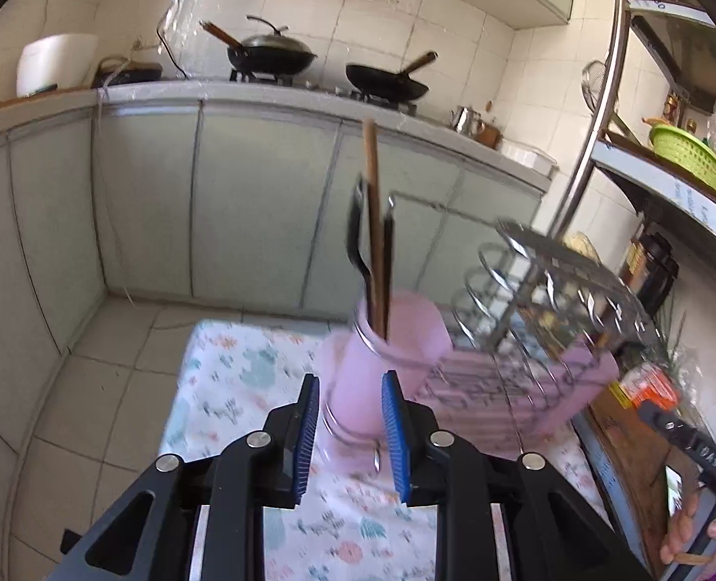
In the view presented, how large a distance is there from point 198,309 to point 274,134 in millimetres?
678

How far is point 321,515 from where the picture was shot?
208 mm

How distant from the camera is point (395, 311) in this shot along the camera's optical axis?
8.00 inches

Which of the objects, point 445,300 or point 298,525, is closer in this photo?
point 298,525

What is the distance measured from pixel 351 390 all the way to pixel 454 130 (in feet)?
4.025

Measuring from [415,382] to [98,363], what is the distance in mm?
987

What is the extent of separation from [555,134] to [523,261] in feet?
1.761

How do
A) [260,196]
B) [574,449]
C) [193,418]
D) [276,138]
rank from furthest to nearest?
[260,196] → [276,138] → [574,449] → [193,418]

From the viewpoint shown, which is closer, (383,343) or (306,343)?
(383,343)

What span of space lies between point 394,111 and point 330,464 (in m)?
0.839

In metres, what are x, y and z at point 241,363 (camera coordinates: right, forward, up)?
(-0.127, 0.312, -0.080)

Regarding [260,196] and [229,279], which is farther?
[229,279]

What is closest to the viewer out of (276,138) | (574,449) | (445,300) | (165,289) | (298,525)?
(298,525)

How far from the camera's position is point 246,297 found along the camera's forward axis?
1.020m

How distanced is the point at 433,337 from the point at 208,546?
17.1 centimetres

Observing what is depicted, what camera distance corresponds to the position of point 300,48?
0.790 metres

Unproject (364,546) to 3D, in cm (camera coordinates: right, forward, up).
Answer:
(0.7, 19.1, -21.5)

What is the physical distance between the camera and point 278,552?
16.9 cm

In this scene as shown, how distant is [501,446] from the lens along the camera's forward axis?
27.0 cm

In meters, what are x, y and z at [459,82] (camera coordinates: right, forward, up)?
(0.492, 1.171, 1.003)

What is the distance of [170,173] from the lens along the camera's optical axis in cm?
72.0

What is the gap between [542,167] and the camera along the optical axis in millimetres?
885

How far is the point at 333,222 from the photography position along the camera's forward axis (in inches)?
36.06
